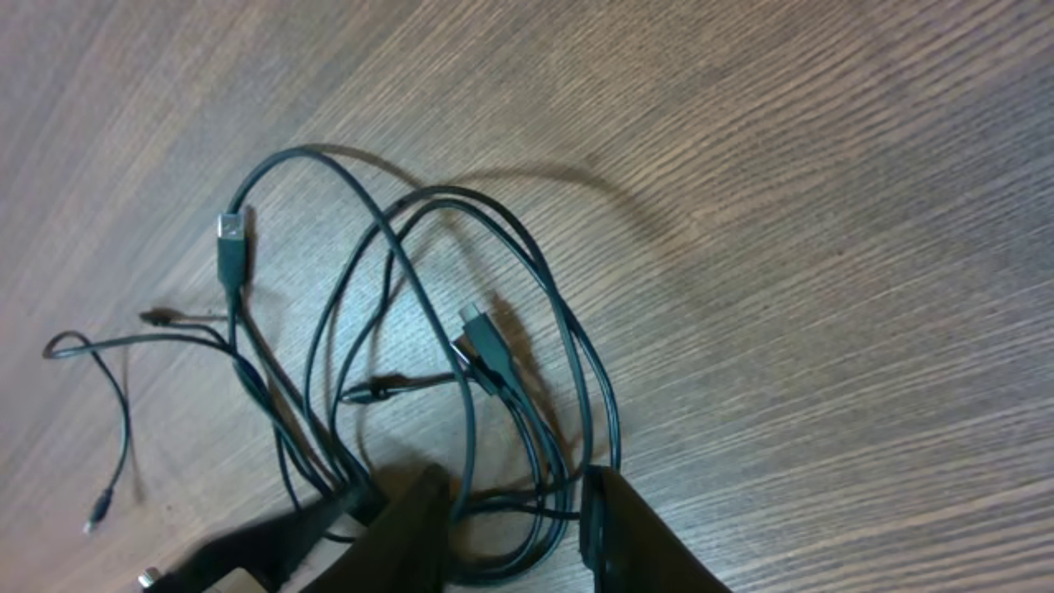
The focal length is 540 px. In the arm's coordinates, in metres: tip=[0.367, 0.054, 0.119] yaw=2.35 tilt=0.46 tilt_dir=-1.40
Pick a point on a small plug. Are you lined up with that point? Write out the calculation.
Small plug: at (104, 499)
Spot straight below the gripper: (645, 331)
Offset right in the picture ≈ -0.393 m
Offset up in the picture ≈ -0.170 m
Picture right, in the arm's axes = (cos(yaw), sin(yaw)) = (cos(2.35), sin(2.35)) = (-0.703, 0.711)
Picture up, in the arm's axes = (-sin(yaw), cos(yaw)) = (-0.711, -0.703)
Move = offset right · picture right + offset up · picture up = -0.393 · (-0.703, 0.711) + (-0.170) · (-0.711, -0.703) = (0.397, -0.160) m
Goal = tip + move = (0.367, 0.054) + (0.397, -0.160) = (0.764, -0.106) m
Distance to move = √(0.397² + (-0.160)²) = 0.428 m
Lined up (within 0.02 m)? 0.428 ≥ 0.02, so no
